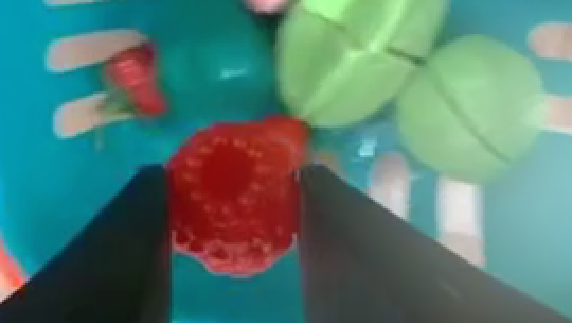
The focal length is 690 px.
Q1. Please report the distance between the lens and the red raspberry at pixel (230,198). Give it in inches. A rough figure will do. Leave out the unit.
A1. 4

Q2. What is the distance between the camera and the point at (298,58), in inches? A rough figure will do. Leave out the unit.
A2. 10

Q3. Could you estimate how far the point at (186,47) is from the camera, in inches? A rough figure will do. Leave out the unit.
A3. 10

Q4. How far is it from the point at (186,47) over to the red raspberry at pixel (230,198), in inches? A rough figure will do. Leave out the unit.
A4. 7

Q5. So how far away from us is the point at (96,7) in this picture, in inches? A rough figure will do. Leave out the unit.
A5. 11

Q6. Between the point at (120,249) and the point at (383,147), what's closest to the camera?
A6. point at (120,249)

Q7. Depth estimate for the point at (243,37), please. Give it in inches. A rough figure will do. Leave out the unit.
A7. 10

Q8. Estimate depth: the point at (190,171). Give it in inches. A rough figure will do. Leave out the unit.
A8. 4

